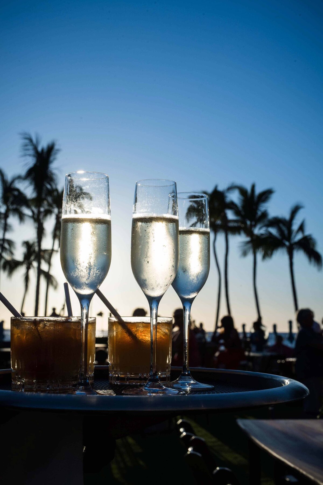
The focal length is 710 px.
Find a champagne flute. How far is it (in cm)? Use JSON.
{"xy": [85, 247], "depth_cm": 74.4}
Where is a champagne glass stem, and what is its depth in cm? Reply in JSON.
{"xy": [84, 344], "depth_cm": 70.7}
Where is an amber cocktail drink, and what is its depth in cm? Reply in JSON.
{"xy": [48, 352], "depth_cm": 71.2}
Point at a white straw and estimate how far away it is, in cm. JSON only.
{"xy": [67, 300], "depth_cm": 85.3}
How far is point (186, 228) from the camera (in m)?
0.853
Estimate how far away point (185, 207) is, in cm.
87.1
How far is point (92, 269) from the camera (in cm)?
74.0
